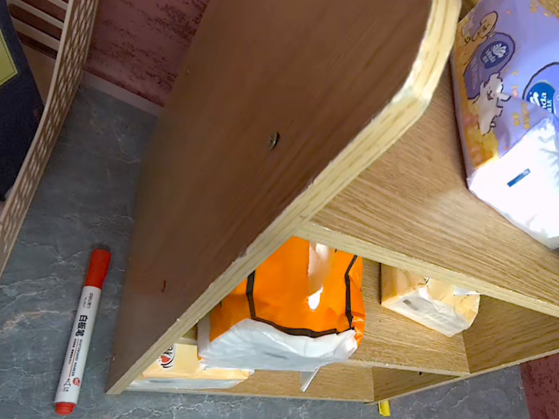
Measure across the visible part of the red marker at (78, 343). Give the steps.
Physical span ≈ 14.7 cm
Edge pixels: (62, 415), (102, 247)
Span in the image = √((102 - 62)² + (415 - 247)²) = 173 px
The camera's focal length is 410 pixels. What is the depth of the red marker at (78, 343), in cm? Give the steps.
Depth = focal length · physical span / span in the image = 410 · 14.7 / 173 = 34.8 cm
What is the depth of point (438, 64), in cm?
10.7
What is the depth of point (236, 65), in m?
0.236
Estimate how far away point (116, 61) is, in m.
0.502
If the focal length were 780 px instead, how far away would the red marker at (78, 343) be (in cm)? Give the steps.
Depth = focal length · physical span / span in the image = 780 · 14.7 / 173 = 66.3 cm
